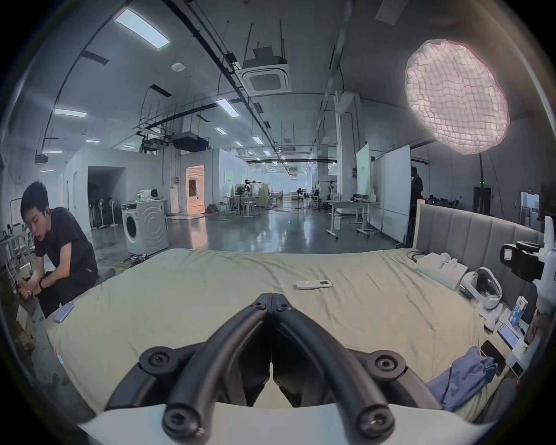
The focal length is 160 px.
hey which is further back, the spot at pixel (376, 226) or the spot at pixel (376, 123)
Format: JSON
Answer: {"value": "spot at pixel (376, 123)"}
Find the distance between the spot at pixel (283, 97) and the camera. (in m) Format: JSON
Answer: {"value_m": 5.32}
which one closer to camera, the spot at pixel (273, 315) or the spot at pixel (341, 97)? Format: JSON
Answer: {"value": "spot at pixel (273, 315)"}
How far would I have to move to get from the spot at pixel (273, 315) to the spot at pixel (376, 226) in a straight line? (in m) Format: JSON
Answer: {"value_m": 4.44}
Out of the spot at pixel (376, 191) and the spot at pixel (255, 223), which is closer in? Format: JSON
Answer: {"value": "spot at pixel (376, 191)"}
